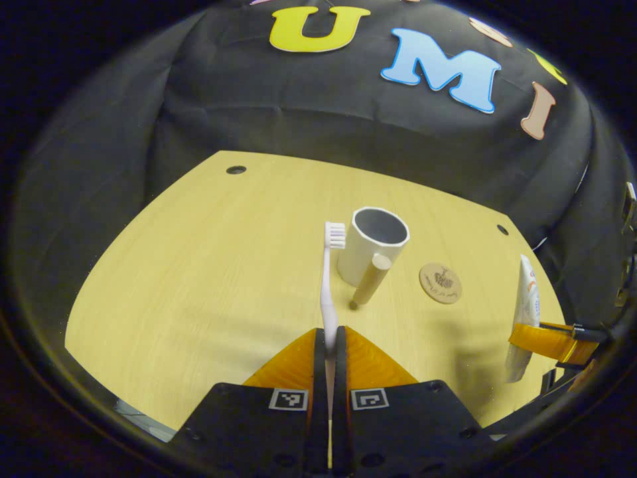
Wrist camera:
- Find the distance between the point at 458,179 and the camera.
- 0.604 m
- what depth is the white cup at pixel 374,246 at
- 0.248 m
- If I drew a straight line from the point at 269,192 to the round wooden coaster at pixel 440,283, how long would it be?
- 0.418 m
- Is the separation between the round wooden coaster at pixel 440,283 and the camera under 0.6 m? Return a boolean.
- True
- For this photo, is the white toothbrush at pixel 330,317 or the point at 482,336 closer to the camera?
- The white toothbrush at pixel 330,317
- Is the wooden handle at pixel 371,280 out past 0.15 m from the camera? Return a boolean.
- True
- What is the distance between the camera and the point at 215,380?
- 0.166 m
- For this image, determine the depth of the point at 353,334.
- 0.127 m
